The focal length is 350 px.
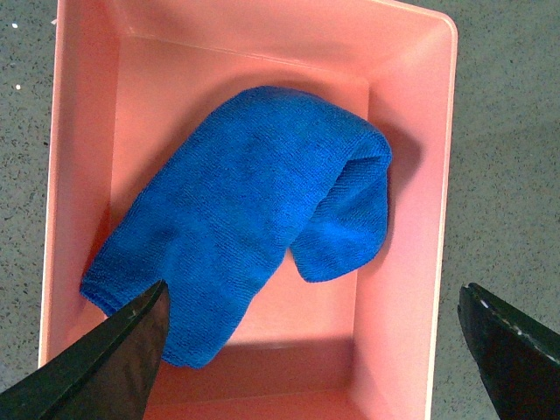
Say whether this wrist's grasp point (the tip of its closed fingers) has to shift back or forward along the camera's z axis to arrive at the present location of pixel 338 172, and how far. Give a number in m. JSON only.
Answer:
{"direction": "forward", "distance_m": 0.144}

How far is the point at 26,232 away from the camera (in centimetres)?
25.2

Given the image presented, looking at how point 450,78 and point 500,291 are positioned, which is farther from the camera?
point 500,291

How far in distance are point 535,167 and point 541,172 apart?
0.011m

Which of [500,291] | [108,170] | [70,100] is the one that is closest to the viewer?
[70,100]

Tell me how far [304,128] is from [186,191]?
95 millimetres

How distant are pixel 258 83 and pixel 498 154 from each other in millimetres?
283

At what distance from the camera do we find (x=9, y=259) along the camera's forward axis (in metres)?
0.249

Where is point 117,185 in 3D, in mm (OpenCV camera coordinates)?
(-127, -23, 270)

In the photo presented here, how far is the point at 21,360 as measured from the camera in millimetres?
250

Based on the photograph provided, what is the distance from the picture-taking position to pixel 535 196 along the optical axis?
1.326 ft

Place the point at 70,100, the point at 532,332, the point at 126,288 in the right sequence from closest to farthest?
1. the point at 532,332
2. the point at 70,100
3. the point at 126,288

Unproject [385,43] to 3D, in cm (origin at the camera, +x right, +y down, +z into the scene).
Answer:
(8.1, -13.2, 26.8)

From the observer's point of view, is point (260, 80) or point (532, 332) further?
point (260, 80)

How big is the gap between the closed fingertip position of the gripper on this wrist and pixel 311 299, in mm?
224

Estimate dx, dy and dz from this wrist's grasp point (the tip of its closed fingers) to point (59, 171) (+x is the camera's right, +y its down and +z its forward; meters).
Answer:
(-0.126, -0.045, 0.084)

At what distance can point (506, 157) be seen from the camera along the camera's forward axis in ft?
1.286

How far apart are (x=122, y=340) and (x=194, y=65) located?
25.7 cm

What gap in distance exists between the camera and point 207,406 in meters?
0.282

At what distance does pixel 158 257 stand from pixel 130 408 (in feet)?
0.545

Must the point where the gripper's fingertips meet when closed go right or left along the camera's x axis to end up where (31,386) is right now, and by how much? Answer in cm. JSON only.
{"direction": "left", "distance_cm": 5.3}

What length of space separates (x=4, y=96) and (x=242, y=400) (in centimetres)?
29.9

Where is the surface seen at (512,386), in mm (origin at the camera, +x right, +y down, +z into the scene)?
(53, 40, 79)

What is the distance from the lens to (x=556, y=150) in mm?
417

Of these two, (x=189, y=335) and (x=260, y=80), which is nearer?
(x=189, y=335)

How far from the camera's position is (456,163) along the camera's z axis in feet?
1.215

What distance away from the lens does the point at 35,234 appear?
0.833 feet
